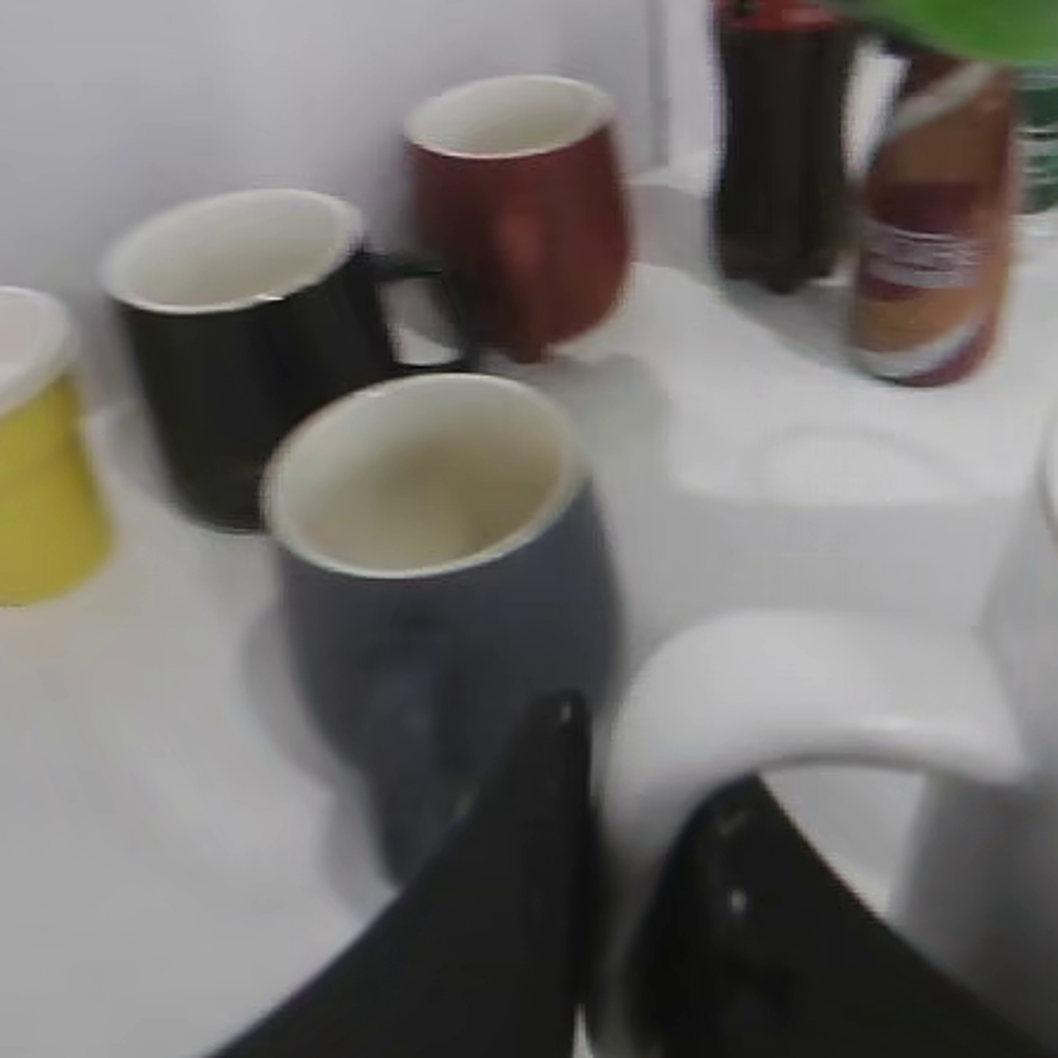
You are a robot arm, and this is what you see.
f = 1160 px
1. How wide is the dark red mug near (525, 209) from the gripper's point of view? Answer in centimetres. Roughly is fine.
9
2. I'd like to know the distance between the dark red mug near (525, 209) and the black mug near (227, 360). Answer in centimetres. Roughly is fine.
13
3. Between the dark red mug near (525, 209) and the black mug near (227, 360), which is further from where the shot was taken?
dark red mug
